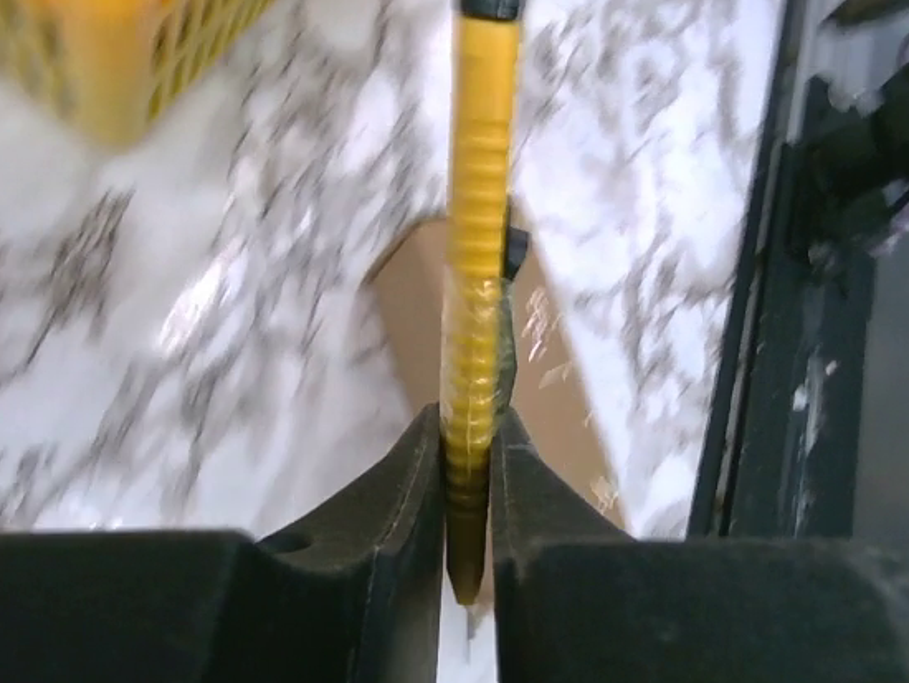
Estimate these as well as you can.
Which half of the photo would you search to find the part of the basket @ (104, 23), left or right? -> left
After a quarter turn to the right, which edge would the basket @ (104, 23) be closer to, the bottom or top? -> top
